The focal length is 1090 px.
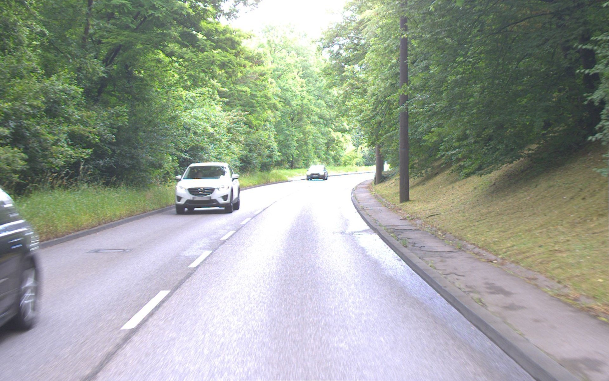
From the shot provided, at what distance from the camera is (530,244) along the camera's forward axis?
16.5 metres

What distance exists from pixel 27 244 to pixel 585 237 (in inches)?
342

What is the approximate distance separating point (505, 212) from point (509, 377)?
598 inches

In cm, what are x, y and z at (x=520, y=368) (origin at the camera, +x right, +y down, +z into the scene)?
(168, 139, 838)

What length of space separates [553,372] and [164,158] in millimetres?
33600

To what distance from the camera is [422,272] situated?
1552 centimetres

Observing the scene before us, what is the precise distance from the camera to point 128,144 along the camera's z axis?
38.8 metres

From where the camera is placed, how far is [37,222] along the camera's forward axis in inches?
423

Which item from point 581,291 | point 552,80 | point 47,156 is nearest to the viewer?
point 581,291

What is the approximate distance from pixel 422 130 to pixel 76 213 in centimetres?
2275

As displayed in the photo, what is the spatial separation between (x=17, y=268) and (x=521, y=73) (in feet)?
74.4

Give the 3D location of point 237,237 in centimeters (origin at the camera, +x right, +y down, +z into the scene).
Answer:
(-140, 107, 2323)

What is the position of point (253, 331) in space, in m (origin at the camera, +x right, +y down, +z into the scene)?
(-0.46, 1.34, 10.19)

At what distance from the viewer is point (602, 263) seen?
42.3ft

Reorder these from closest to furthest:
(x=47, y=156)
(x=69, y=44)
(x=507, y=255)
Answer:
1. (x=507, y=255)
2. (x=47, y=156)
3. (x=69, y=44)

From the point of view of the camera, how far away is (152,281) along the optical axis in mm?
14539

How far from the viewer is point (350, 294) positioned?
42.7 ft

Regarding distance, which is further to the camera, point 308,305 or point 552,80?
point 552,80

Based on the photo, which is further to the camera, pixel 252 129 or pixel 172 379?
pixel 252 129

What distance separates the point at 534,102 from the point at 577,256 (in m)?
17.3

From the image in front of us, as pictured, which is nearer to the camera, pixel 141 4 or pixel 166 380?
pixel 166 380

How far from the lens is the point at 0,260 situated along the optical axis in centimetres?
893

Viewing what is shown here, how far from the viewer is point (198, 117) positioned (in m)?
52.2
